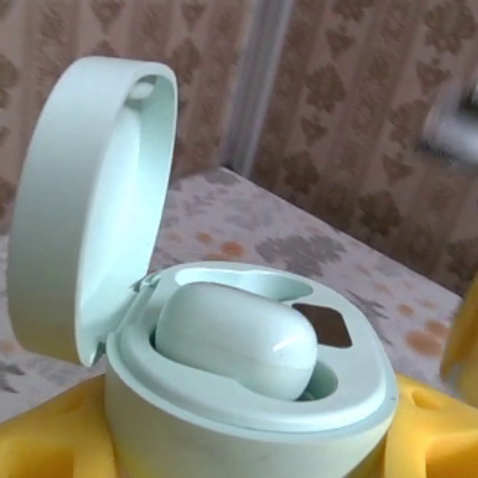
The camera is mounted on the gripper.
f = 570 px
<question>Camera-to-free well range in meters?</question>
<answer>Roughly 0.104 metres.</answer>
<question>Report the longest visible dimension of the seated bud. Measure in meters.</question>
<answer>Roughly 0.020 metres.</answer>
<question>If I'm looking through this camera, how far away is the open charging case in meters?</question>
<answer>Roughly 0.060 metres.</answer>
